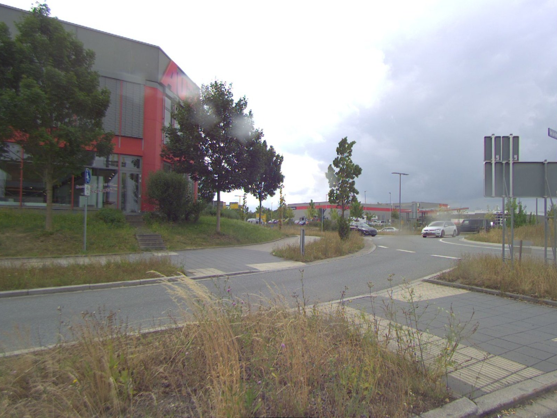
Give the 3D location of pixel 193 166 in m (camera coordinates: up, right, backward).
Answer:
(1.99, -4.21, -16.90)

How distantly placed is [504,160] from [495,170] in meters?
0.33

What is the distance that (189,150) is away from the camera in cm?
1646

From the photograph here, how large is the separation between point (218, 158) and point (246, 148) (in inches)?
75.6

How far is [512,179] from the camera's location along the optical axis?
8.82 meters

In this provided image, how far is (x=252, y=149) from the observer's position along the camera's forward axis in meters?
17.9

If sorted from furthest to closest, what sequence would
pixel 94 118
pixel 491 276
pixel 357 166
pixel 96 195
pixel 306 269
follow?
pixel 96 195 → pixel 357 166 → pixel 94 118 → pixel 306 269 → pixel 491 276

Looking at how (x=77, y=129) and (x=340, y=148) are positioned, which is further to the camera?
(x=340, y=148)

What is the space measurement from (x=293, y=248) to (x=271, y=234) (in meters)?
8.98

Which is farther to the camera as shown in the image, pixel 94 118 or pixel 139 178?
pixel 139 178

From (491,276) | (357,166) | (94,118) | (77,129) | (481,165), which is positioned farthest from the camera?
(357,166)

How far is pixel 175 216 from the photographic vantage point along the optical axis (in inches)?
826

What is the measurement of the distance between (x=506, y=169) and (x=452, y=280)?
3.49 m

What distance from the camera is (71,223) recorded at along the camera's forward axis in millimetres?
16320

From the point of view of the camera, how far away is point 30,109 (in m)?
13.2

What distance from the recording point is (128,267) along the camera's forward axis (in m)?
9.50

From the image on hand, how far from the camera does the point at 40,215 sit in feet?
56.7

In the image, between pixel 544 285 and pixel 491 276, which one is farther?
pixel 491 276

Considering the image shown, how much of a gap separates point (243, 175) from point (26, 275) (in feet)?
42.3

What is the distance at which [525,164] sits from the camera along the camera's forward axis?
8.77m

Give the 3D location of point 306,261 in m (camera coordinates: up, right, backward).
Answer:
(-1.75, 0.99, -12.03)

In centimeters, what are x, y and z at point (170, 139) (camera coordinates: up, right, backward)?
(340, -554, -1769)

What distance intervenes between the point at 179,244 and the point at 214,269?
625 centimetres
